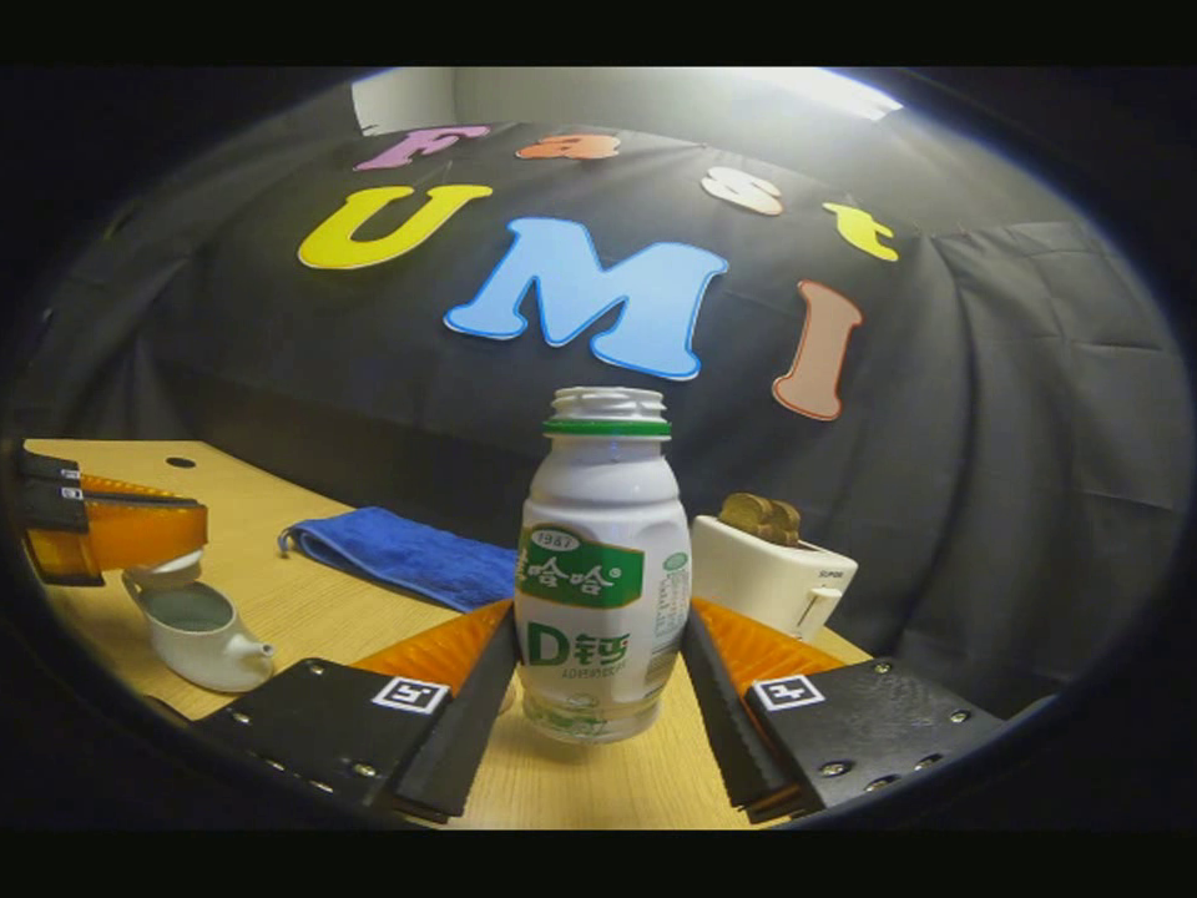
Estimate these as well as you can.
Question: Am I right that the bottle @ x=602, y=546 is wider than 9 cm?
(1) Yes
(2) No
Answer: (2) No

